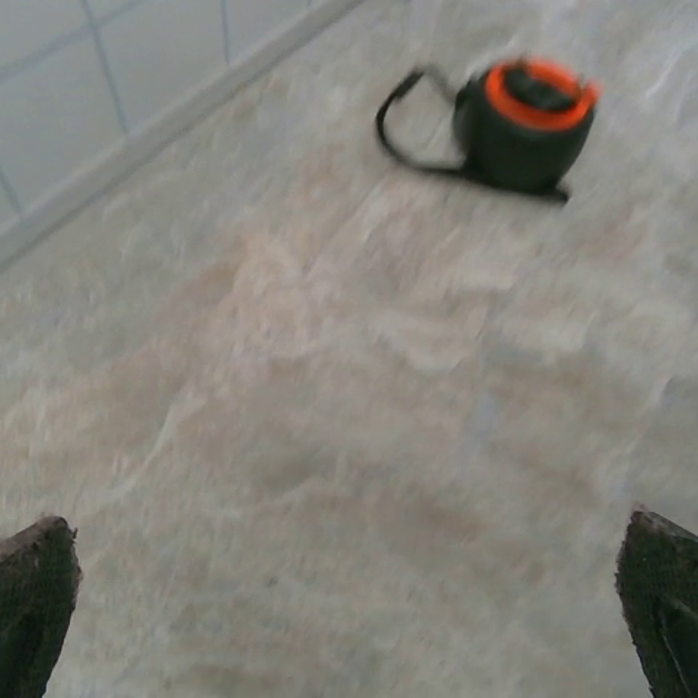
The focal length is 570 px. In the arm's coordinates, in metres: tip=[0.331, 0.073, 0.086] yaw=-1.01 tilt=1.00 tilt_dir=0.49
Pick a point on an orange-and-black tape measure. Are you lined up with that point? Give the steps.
Orange-and-black tape measure: pixel (525, 124)
Where the gripper would land, going straight down: (318, 602)
Gap right in the picture: about 0.078 m
Gap up in the picture: about 0.175 m
Picture right, in the arm's axes = (cos(yaw), sin(yaw)) = (cos(-1.01), sin(-1.01)) = (0.532, -0.847)
Picture up, in the arm's axes = (-sin(yaw), cos(yaw)) = (0.847, 0.532)
Move = gap right * picture right + gap up * picture up = 0.078 * (0.532, -0.847) + 0.175 * (0.847, 0.532) = (0.190, 0.027) m
Target = tip + move = (0.331, 0.073) + (0.190, 0.027) = (0.521, 0.100) m
Length of the move = sqrt(0.190^2 + 0.027^2) = 0.192 m
Lined up (within 0.02 m)? 0.192 >= 0.02, so no
